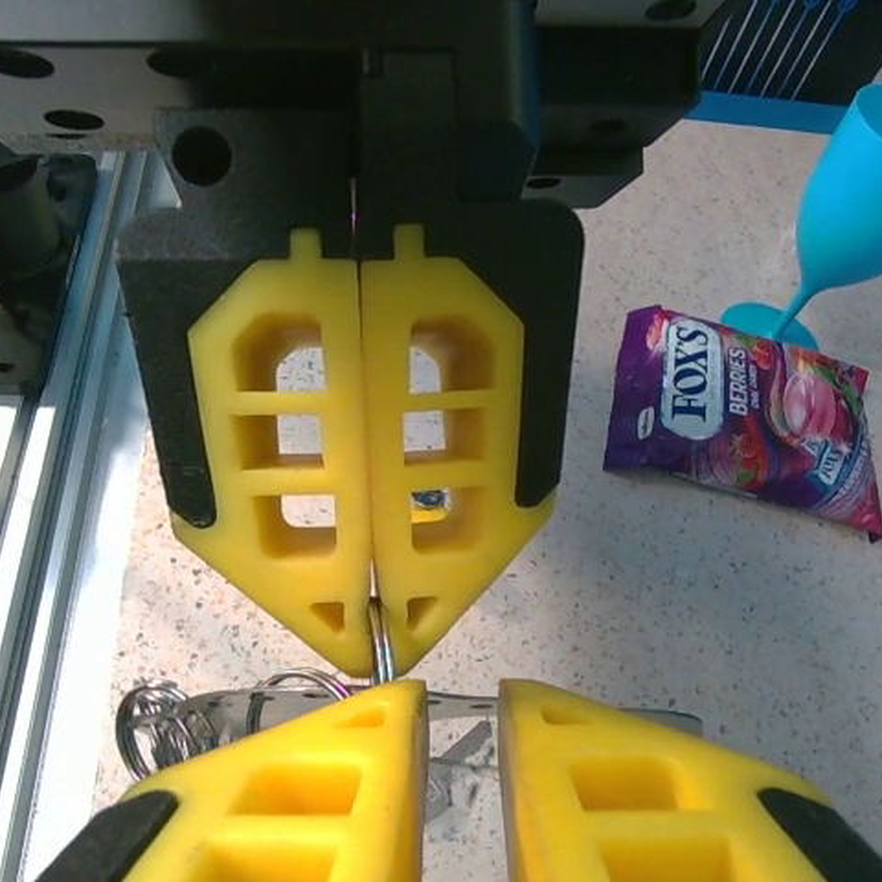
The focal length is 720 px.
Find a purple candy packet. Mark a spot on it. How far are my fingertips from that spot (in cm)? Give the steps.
Where the fingertips would meet: pixel (461, 715), depth: about 9.3 cm
Purple candy packet: pixel (728, 408), depth: about 42.0 cm
Forward = object depth - fingertip depth = 42.0 - 9.3 = 32.7 cm
Right of the fingertips: about 16.1 cm
Down from the fingertips: about -5.8 cm
Total distance = sqrt(forward^2 + right^2 + down^2) = sqrt(32.7^2 + 16.1^2 + (-5.8)^2) = 36.9 cm
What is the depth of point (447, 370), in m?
0.101
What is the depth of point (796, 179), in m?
0.648
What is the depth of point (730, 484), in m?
0.413
